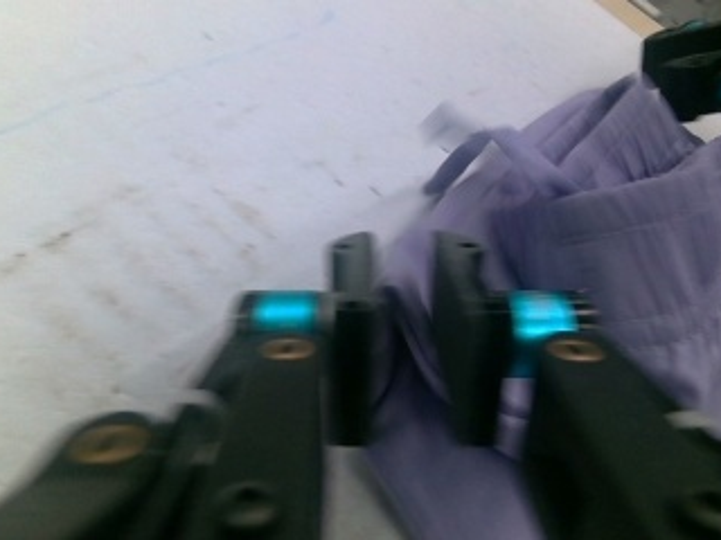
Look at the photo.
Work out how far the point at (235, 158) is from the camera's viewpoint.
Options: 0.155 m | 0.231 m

0.155 m

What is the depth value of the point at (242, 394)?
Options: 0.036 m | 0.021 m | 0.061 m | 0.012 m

0.061 m

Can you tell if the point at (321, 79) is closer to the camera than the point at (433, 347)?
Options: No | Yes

No

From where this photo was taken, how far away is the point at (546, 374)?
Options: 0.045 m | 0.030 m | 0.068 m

0.068 m

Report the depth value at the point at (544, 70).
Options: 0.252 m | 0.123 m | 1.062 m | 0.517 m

0.252 m

